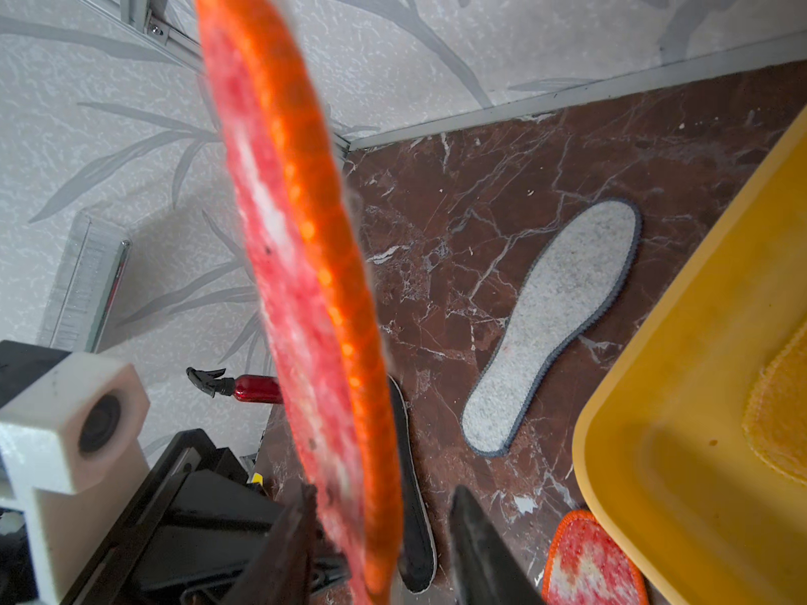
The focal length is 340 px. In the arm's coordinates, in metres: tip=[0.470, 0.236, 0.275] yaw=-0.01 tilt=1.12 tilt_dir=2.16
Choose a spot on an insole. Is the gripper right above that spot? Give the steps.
Insole: at (573, 282)
Where the gripper would land: (636, 471)
Offset right in the image ≈ -0.018 m
Offset up in the image ≈ 0.147 m
Image right, in the arm's axes = (cos(yaw), sin(yaw)) = (cos(-0.01), sin(-0.01)) = (1.000, -0.010)
Image up, in the arm's axes = (-sin(yaw), cos(yaw)) = (0.010, 1.000)
Move = offset right · image right + offset up · image up = -0.018 · (1.000, -0.010) + 0.147 · (0.010, 1.000) = (-0.017, 0.147) m
Target = tip + move = (0.470, 0.236) + (-0.017, 0.147) = (0.453, 0.383) m
Distance to move = √((-0.017)² + 0.147²) = 0.148 m
Lined up (within 0.02 m)? 0.148 ≥ 0.02, so no
